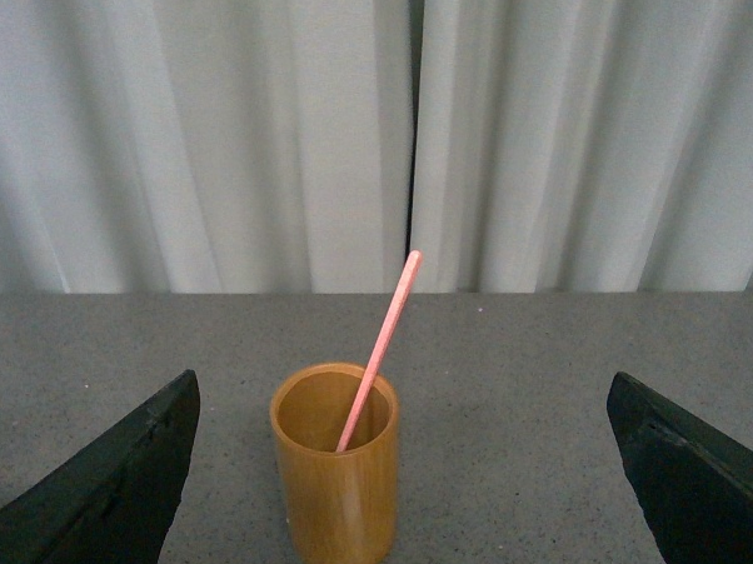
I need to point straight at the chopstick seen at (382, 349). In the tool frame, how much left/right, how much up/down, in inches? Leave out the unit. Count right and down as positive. 0.4, 5.3
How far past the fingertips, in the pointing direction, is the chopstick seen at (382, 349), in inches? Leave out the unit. 7.0
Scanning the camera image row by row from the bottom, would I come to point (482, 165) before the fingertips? no
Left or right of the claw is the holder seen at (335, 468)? left
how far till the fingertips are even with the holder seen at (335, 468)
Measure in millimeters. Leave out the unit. 113
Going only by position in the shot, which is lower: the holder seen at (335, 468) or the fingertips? the holder seen at (335, 468)
